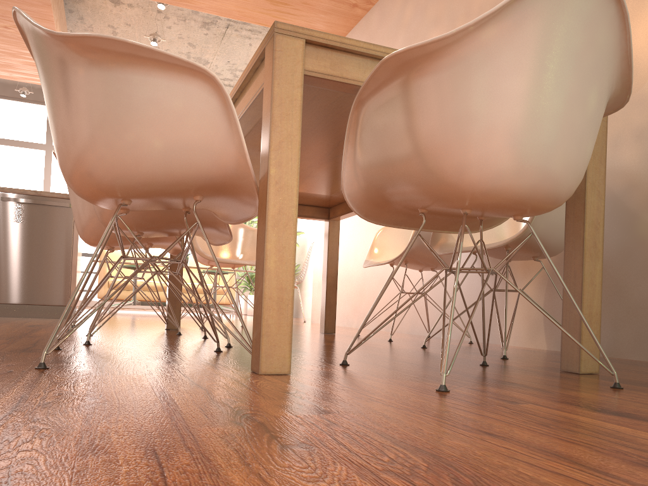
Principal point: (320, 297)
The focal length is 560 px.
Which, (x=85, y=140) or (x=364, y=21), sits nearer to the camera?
(x=85, y=140)

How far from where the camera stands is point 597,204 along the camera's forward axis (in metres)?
1.63

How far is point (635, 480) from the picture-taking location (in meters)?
0.55

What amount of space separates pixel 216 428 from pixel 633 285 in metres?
2.18

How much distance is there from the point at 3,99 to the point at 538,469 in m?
9.76

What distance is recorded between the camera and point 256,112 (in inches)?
62.8

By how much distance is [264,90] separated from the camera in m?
1.33

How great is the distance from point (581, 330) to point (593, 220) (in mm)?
323

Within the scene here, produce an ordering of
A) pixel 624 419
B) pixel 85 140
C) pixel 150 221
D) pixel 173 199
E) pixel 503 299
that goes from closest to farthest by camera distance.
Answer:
pixel 624 419 < pixel 85 140 < pixel 173 199 < pixel 150 221 < pixel 503 299

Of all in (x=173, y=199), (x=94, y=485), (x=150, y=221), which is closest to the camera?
(x=94, y=485)

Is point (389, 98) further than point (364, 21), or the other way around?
point (364, 21)

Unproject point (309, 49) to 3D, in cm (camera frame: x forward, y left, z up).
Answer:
(132, 3, 59)

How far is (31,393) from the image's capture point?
89 centimetres

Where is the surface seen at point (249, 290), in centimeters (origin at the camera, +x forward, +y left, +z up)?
(888, 112, 10)

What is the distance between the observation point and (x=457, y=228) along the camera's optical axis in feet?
5.63

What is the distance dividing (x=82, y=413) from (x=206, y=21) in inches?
261

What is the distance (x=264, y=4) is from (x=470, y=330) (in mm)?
3445

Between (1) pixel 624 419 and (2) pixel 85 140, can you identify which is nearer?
(1) pixel 624 419

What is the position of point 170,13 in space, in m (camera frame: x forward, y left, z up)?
(6.28, 1.68, 3.19)

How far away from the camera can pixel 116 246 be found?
2.71 m

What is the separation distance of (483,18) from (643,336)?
5.53 ft

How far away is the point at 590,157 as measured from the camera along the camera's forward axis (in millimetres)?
1329

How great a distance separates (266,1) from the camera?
4.84 meters
